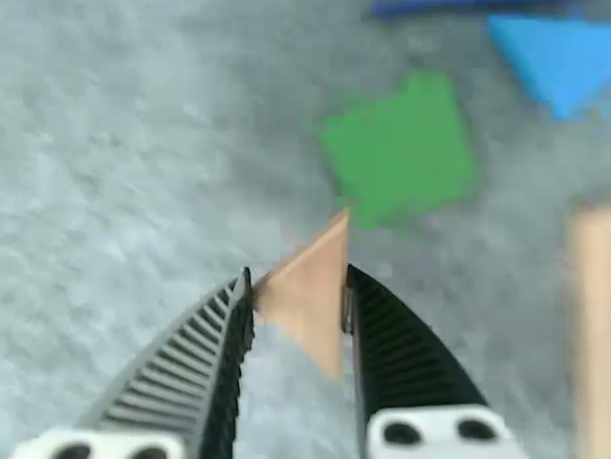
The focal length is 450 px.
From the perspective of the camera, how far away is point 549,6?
11.9cm

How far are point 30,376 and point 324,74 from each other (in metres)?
0.144

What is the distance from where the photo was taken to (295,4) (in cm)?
11.7

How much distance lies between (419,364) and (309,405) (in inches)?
3.61

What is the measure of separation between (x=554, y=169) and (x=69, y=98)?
14.1 cm

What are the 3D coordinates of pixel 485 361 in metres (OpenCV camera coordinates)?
(0.065, 0.048, 0.164)

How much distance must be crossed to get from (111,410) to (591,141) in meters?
0.142

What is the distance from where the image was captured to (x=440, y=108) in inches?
5.01

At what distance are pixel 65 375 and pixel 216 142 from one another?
10.2cm

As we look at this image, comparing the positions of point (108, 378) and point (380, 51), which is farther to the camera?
point (108, 378)

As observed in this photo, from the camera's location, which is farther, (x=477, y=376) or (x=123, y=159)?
(x=477, y=376)

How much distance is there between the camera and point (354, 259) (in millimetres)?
147

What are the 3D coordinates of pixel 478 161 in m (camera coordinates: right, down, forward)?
(0.051, -0.020, 0.135)

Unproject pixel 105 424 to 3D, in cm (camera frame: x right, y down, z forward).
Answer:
(-3.4, 3.3, 7.7)

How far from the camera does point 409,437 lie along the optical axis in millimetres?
74

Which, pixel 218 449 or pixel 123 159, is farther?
pixel 123 159

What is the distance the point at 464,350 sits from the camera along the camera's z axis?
6.38 inches

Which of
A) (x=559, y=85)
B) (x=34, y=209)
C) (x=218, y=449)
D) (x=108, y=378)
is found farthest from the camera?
(x=108, y=378)

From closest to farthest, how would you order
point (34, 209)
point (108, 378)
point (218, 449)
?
point (218, 449), point (34, 209), point (108, 378)

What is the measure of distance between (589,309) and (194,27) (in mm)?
146

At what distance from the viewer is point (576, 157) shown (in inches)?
5.32

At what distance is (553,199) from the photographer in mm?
140

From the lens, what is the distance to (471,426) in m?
0.075
